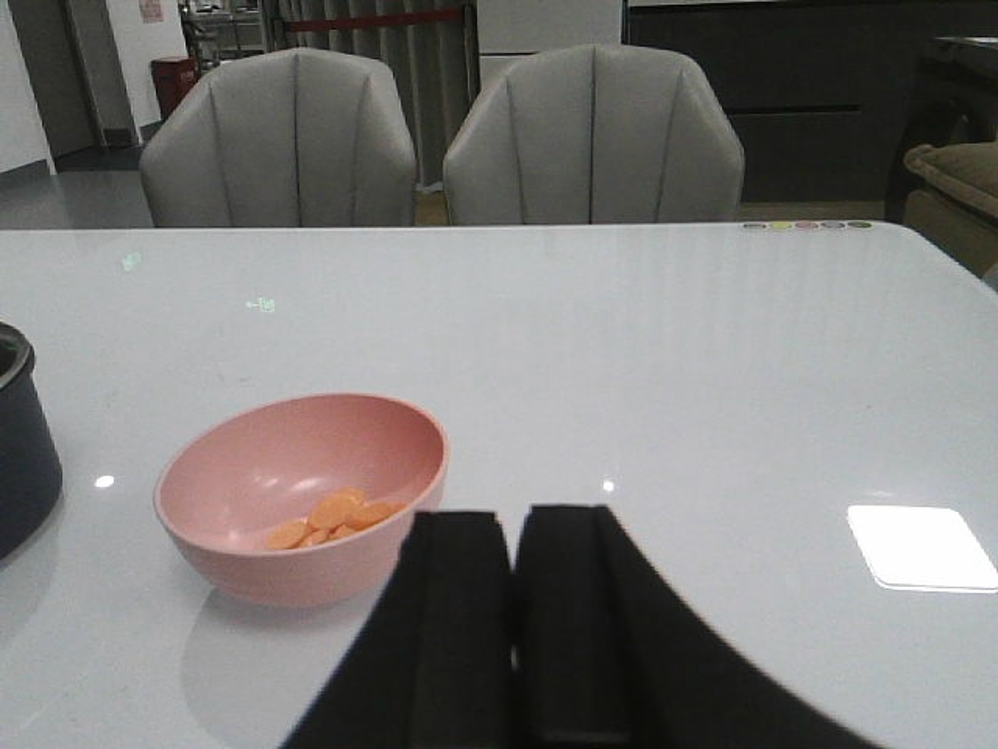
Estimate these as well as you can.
> The bowl at [254, 475]: nearer than 30 inches to the end effector's fingertips? Answer in JSON.
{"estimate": true}
